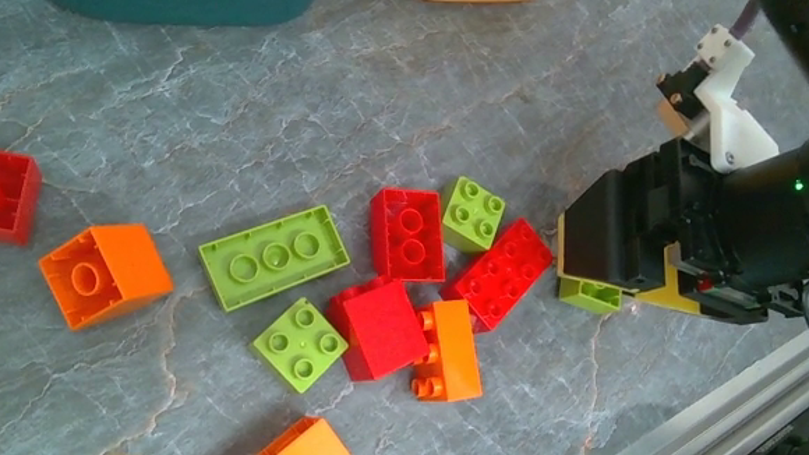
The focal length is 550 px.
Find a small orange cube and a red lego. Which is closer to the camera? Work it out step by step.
Small orange cube: at (103, 275), depth: about 21.4 cm
Red lego: at (497, 279), depth: about 29.7 cm
Compare the depths: 21.4 < 29.7
Closer to the camera: small orange cube
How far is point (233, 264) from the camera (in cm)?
24.8
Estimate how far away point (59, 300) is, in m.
0.217
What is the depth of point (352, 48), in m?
0.310
